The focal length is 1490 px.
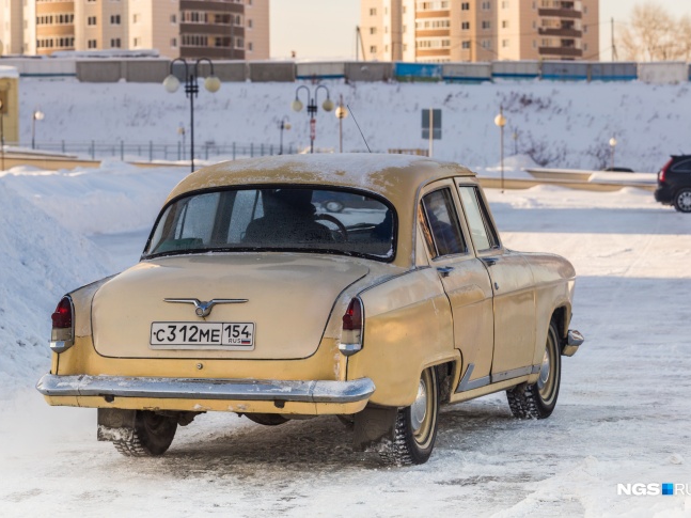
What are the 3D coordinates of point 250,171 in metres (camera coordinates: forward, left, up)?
(8.35, 0.53, 0.49)

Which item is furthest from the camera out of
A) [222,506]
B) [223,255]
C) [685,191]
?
[685,191]

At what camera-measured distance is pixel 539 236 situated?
3056 cm

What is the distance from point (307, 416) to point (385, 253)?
103 centimetres

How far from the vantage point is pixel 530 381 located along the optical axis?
927cm

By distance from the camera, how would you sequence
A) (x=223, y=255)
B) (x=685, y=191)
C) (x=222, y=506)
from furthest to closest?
(x=685, y=191)
(x=223, y=255)
(x=222, y=506)

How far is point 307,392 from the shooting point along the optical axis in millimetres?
6885

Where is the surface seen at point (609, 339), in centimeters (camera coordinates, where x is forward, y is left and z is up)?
(1464, -259, -79)

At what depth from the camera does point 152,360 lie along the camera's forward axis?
721 cm

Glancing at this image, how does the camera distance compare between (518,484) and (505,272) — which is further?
(505,272)

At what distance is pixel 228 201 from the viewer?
821 centimetres

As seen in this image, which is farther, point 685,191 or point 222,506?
point 685,191

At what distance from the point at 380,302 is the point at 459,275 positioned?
1.16 metres

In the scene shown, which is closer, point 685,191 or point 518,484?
point 518,484

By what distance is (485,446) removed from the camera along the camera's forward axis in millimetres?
8282

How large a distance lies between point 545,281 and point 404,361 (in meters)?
2.43

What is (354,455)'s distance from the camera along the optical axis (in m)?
7.98

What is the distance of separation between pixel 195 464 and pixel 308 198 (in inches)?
60.6

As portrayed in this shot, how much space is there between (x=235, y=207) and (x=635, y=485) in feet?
8.94

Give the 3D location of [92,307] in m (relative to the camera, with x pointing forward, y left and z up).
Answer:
(7.50, 1.28, -0.24)

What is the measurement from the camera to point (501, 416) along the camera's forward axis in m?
9.74

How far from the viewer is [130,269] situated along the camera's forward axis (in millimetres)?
7763

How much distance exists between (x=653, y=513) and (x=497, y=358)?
2.92 m
